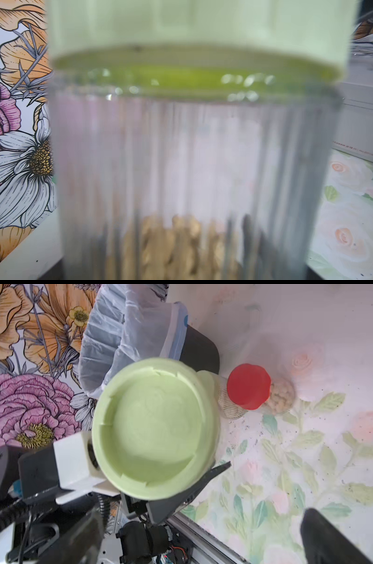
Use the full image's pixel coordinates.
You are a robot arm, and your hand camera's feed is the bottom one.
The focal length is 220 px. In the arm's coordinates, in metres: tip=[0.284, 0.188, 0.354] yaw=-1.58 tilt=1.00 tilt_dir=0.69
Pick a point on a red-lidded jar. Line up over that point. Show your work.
Red-lidded jar: at (248, 387)
Where the gripper would land: (367, 471)
Gap right in the image ≈ -0.119 m
Gap up in the image ≈ 0.118 m
Image right, in the arm's axes = (cos(yaw), sin(yaw)) = (cos(-1.58), sin(-1.58)) = (-0.009, -1.000)
Image up, in the arm's axes = (-sin(yaw), cos(yaw)) = (1.000, -0.009)
Move = gap right · image right + gap up · image up = -0.119 · (-0.009, -1.000) + 0.118 · (1.000, -0.009) = (0.119, 0.118) m
Goal = tip + move = (0.284, 0.188) + (0.119, 0.118) = (0.403, 0.306) m
Length of the move = √(0.119² + 0.118²) = 0.168 m
Already lined up (within 0.02 m)? 0.168 ≥ 0.02, so no
